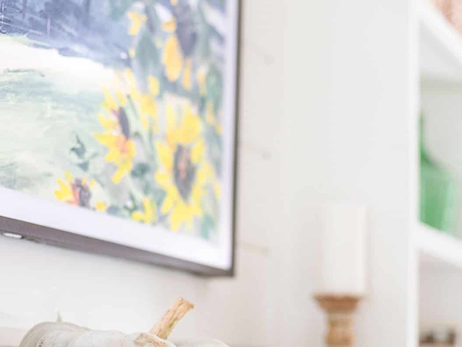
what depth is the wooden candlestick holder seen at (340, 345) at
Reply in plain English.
The estimated depth of the wooden candlestick holder seen at (340, 345) from the camera is 202.3 cm.

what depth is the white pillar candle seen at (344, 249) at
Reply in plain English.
The estimated depth of the white pillar candle seen at (344, 249) from the camera is 201.7 cm.

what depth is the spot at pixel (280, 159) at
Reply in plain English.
The estimated depth of the spot at pixel (280, 159) from the camera is 218.2 cm.

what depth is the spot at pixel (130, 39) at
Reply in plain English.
The estimated depth of the spot at pixel (130, 39) from the camera is 172.8 cm.

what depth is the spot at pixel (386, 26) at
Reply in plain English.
The estimated depth of the spot at pixel (386, 26) from the camera is 214.9 cm.

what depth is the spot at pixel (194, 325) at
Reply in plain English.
The estimated depth of the spot at pixel (194, 325) from the camera is 187.9 cm.

